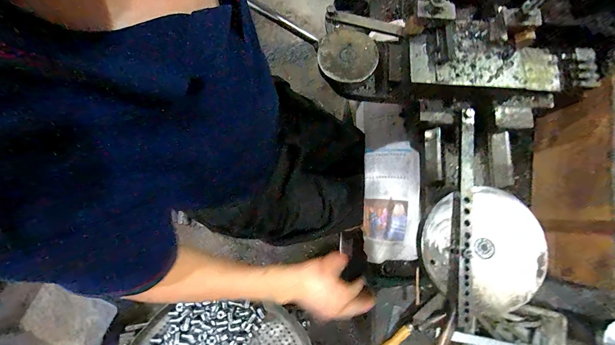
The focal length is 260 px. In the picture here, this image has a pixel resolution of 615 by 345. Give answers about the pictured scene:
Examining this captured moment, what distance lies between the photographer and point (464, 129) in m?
0.435

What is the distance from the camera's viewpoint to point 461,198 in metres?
0.415

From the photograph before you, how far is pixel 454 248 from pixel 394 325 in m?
0.215

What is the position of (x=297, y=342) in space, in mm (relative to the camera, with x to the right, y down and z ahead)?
(-22, 359, 557)

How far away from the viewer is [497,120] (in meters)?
0.455

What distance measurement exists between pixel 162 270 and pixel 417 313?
45.5cm

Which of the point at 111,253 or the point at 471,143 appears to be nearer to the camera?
the point at 111,253

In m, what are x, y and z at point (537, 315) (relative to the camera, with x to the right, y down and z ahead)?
(0.440, 0.273, 0.505)

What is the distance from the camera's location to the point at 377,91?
45.7cm

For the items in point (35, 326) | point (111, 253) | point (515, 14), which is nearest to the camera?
point (111, 253)

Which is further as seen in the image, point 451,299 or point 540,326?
point 540,326

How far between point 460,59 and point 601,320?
0.528m

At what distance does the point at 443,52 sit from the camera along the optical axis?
0.395 metres

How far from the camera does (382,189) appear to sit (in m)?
0.553

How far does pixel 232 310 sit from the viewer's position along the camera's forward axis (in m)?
0.560

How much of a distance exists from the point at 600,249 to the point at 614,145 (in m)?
0.176

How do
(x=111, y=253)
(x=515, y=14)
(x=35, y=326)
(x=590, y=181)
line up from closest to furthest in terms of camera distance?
(x=111, y=253) < (x=515, y=14) < (x=590, y=181) < (x=35, y=326)

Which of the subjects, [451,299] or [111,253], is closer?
[111,253]

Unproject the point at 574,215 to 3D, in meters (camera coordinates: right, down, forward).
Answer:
(0.487, 0.079, 0.482)

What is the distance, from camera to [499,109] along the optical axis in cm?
44.3

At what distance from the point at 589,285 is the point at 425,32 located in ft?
1.771

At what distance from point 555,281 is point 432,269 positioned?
0.330 metres

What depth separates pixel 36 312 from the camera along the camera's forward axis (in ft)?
3.676
